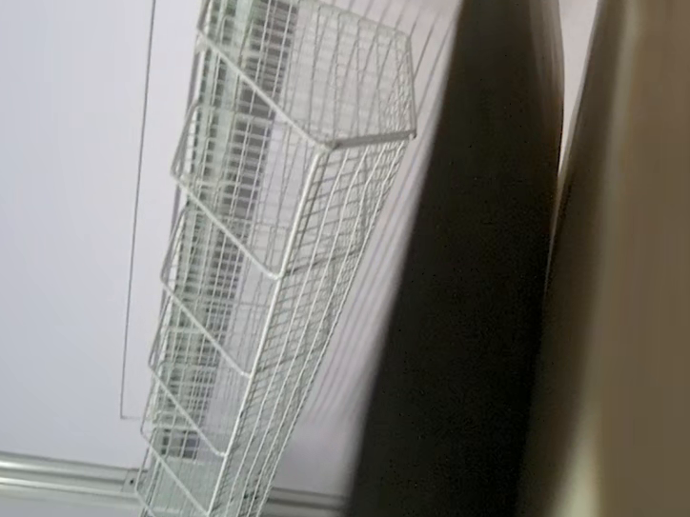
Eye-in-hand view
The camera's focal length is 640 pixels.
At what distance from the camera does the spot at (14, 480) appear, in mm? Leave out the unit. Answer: 971
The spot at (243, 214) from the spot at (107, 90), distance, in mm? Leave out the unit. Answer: 140
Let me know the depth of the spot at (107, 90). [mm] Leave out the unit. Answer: 554
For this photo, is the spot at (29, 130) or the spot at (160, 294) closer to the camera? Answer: spot at (29, 130)
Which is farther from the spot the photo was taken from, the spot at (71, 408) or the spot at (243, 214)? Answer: spot at (71, 408)
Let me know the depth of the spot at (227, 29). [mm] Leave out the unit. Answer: 479
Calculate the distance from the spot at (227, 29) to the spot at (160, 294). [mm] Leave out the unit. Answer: 316
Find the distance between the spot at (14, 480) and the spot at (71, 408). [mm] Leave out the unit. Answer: 142
